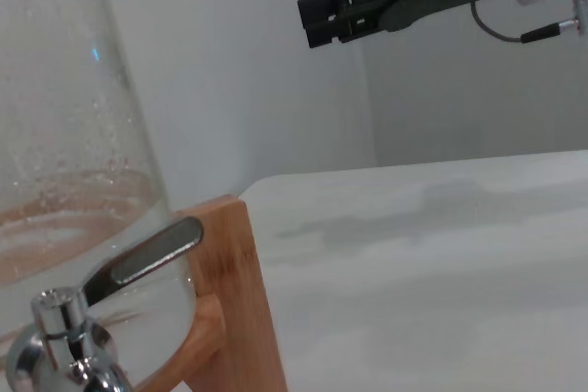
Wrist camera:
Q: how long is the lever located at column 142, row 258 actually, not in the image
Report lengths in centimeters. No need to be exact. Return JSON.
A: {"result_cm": 4}
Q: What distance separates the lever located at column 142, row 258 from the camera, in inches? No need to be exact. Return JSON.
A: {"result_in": 7}
